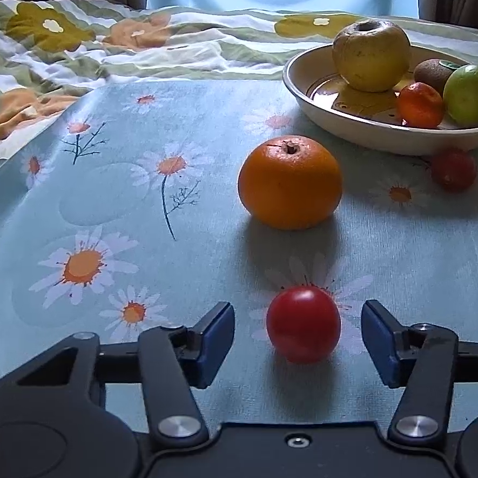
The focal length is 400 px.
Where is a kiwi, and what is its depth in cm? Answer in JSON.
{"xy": [435, 73], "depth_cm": 32.6}
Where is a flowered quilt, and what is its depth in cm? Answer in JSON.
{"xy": [21, 60], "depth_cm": 88.5}
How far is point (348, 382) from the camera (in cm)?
16.2
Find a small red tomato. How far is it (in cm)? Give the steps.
Position in the image: (303, 321)
Edge pixels: (267, 330), (339, 318)
Span in pixels = √((339 - 267)² + (330 - 318)²) = 73 px
Real span ≈ 2.7 cm
Distance = focal length × real span / span in pixels = 400 × 2.7 / 73 = 14.8 cm
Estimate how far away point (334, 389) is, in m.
0.16
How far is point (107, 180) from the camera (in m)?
0.27
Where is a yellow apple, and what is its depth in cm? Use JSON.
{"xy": [372, 51], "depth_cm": 31.6}
